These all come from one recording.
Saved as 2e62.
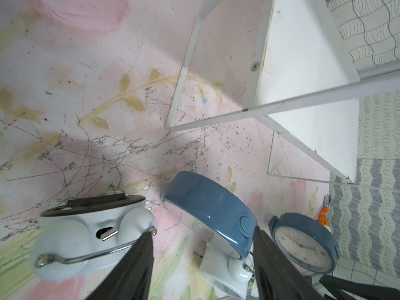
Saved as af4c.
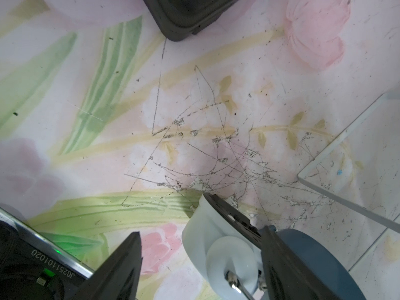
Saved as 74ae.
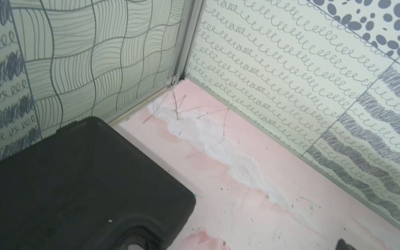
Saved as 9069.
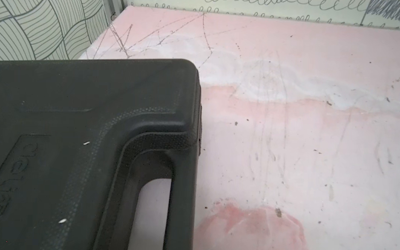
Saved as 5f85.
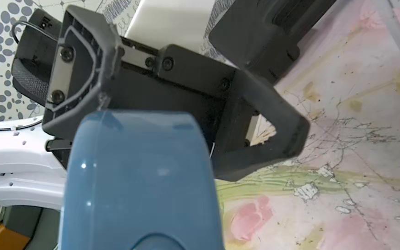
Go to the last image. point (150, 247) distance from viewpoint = 71 mm
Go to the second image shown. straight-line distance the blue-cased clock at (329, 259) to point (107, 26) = 284 mm
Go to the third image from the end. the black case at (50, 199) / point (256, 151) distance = 346 mm
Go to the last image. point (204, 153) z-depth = 88 mm
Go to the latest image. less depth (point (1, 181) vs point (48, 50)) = point (48, 50)
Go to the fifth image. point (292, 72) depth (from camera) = 527 mm
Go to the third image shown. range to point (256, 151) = 449 mm
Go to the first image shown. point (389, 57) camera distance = 605 mm
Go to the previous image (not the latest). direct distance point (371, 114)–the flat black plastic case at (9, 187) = 283 mm
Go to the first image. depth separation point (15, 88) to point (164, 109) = 89 mm
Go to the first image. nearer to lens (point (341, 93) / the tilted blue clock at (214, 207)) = point (341, 93)
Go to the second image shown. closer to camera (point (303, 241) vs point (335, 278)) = point (335, 278)
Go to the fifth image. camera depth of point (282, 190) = 420 mm
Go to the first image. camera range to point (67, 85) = 191 mm
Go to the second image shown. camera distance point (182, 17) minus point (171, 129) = -64 mm
